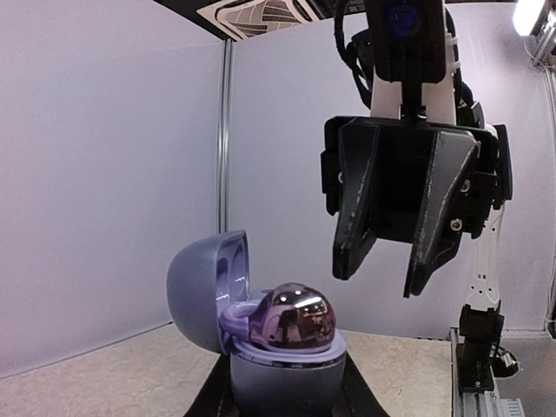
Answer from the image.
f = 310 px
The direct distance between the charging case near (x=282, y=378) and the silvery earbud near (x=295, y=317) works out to 1.3 centimetres.
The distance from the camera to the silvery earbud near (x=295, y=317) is 6.1 centimetres.
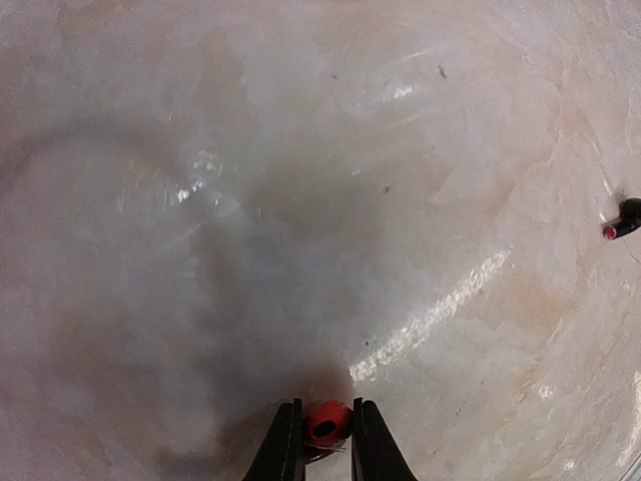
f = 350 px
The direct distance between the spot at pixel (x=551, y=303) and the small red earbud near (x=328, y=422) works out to 9.6 centimetres.
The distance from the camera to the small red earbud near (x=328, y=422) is 9.0 centimetres.
